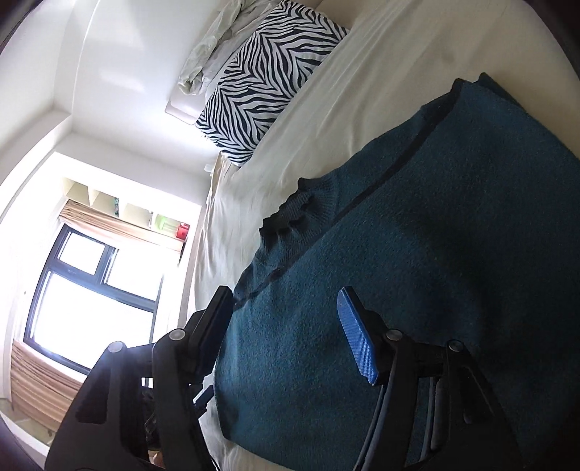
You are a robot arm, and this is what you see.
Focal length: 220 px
Tell me if the spot at (233, 99) is beyond 49 centimeters from the camera.
Yes.
For this image, determine the depth of the spot at (148, 224).
From where the picture was taken, the spot at (148, 224) is about 248.1 centimeters away.
Which one is closer up, the spot at (275, 381) or the spot at (382, 295)?
In this photo, of the spot at (275, 381) and the spot at (382, 295), the one closer to the camera is the spot at (382, 295).
Compared to the spot at (278, 163), how much farther from the lens is the spot at (241, 203)?
The additional distance from the camera to the spot at (241, 203), beyond the spot at (278, 163), is 13.0 centimeters.
Find the distance between the spot at (370, 264) and the camera.
The depth of the spot at (370, 264) is 15.6 centimeters.
